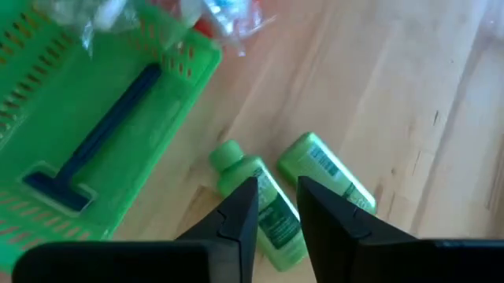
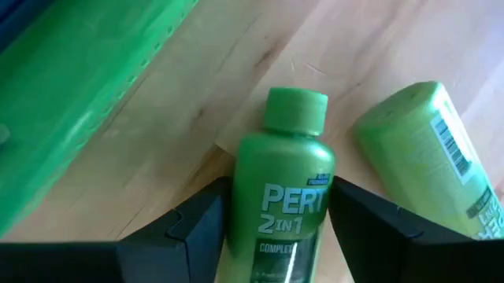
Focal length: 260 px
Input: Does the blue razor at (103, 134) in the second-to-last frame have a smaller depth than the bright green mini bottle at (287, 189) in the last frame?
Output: No
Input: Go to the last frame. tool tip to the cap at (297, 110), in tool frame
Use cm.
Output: right: 0.3, up: 3.6, back: 1.3
